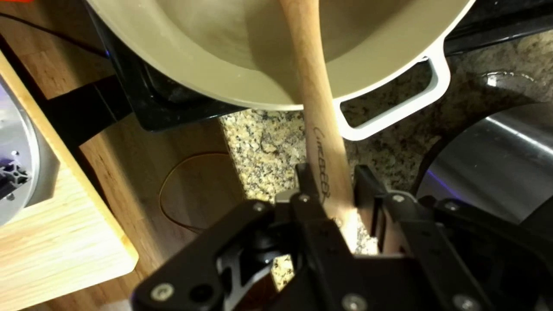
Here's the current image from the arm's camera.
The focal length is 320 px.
depth reading for the surface at (216,260) = 9 centimeters
camera depth of the surface at (379,81) = 19 centimeters
real distance the surface at (216,260) to the surface at (472,100) = 39 centimeters
the surface at (19,290) z-depth = 42 centimeters
the surface at (150,23) / the surface at (136,226) distance = 142 centimeters
